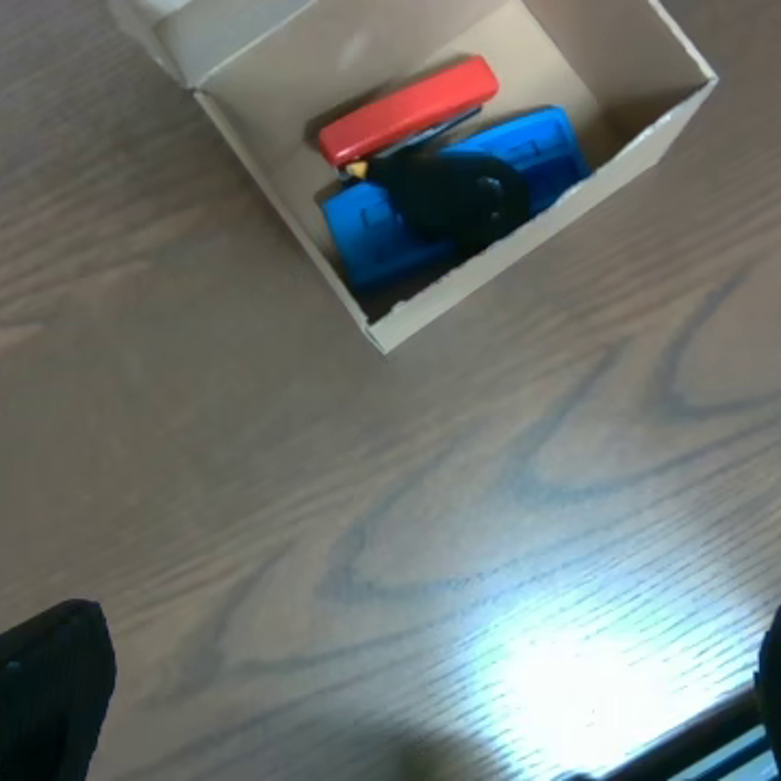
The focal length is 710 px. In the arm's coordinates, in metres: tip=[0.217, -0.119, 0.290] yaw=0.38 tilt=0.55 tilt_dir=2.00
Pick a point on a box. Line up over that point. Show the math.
Box: pixel (285, 61)
Going straight down, the gripper lands at: (437, 501)
Error right in the image ~ -0.076 m
Error up in the image ~ 0.215 m
Image right, in the arm's axes = (cos(yaw), sin(yaw)) = (cos(0.38), sin(0.38)) = (0.929, 0.371)
Image up, in the arm's axes = (-sin(yaw), cos(yaw)) = (-0.371, 0.929)
Move = error right * image right + error up * image up = -0.076 * (0.929, 0.371) + 0.215 * (-0.371, 0.929) = (-0.150, 0.172) m
New position = tip + move = (0.217, -0.119) + (-0.150, 0.172) = (0.067, 0.053) m
Distance to move = sqrt((-0.150)**2 + 0.172**2) = 0.228 m
Already lined up (within 0.02 m)? 0.228 >= 0.02, so no
